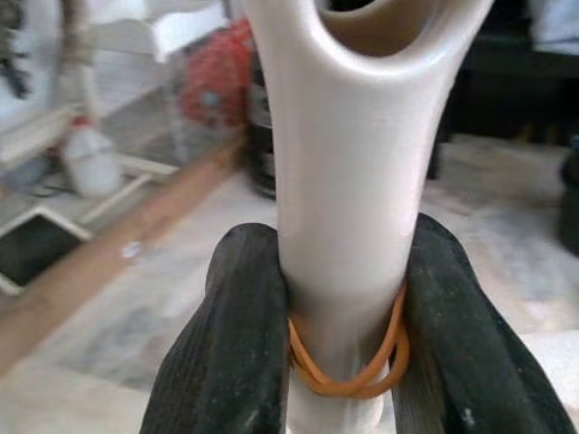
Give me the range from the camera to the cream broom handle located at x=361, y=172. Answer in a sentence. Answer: The camera's distance to the cream broom handle located at x=361, y=172 comes out to 6 cm.
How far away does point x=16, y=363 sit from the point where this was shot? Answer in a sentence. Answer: From where the picture was taken, point x=16, y=363 is about 103 cm away.
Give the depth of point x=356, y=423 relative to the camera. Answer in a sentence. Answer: Looking through the camera, point x=356, y=423 is about 10 cm away.
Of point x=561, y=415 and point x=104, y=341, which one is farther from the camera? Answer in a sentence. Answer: Comparing point x=104, y=341 with point x=561, y=415, the object at greater depth is point x=104, y=341.
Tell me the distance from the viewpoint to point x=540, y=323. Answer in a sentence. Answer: The range from the camera to point x=540, y=323 is 102 cm.
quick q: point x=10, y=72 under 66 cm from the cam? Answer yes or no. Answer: No.
